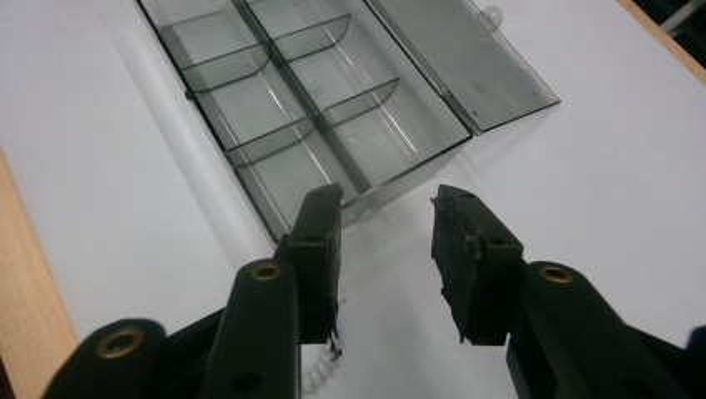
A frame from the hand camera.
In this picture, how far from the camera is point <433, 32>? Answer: about 286 mm
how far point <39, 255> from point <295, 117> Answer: about 162 mm
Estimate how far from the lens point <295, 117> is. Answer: about 231 mm
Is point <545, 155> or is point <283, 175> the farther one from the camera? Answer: point <545, 155>
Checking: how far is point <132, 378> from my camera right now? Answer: about 50 mm
